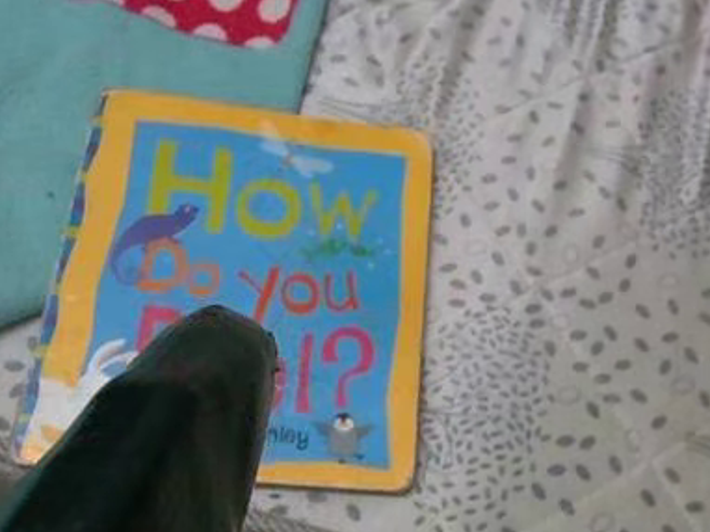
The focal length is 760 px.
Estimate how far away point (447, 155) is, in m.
0.41
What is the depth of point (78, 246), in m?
0.35
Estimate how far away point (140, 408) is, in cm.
6.8
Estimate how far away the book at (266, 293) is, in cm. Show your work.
Real size ≈ 17.3 cm
Endpoints: (55, 275), (426, 308)
Size in pixels = √((426 − 55)² + (308 − 275)²) = 372 px
Distance = focal length × real size / size in pixels = 760 × 17.3 / 372 = 35.3 cm
